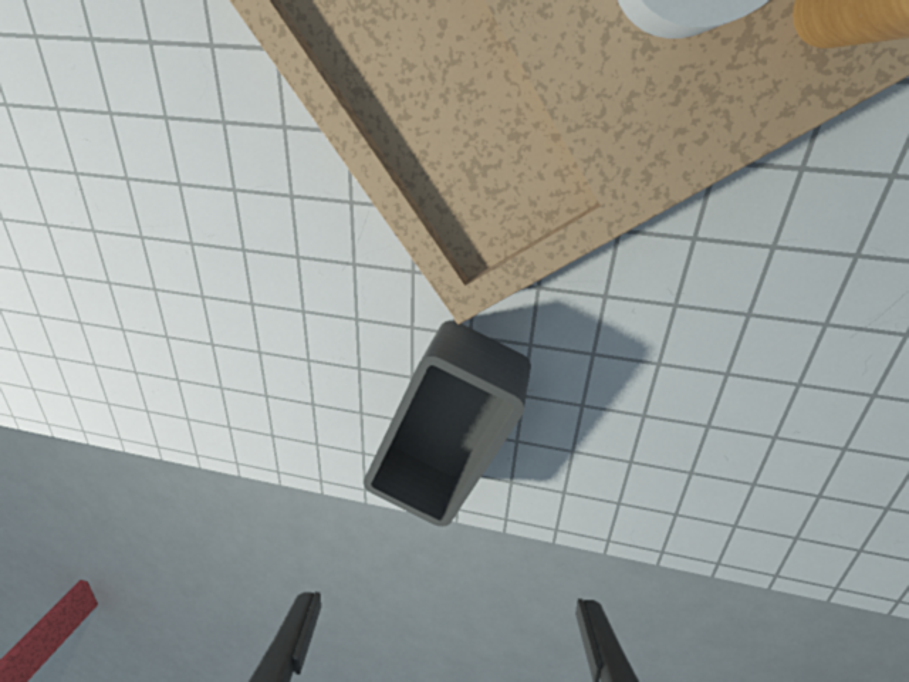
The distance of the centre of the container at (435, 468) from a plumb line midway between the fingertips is 27mm.
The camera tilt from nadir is 30°.
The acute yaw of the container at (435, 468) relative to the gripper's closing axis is 68°.
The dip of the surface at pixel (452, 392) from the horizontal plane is 0°.
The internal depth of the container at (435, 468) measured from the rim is 28mm.
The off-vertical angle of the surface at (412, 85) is 90°.
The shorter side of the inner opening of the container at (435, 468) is 35mm.
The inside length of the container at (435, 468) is 71mm.
